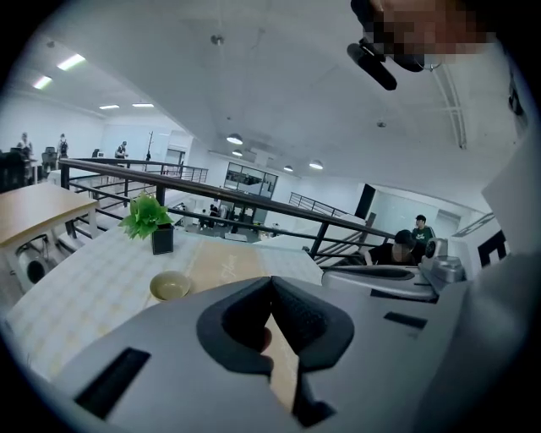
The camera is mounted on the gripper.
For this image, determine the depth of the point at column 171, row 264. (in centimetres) 41.4
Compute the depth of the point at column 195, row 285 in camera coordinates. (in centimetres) 37.5
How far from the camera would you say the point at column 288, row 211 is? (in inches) 39.3
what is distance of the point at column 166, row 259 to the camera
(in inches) 16.7
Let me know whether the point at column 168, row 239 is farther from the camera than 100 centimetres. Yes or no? no
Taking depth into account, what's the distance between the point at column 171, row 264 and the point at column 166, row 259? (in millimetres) 39
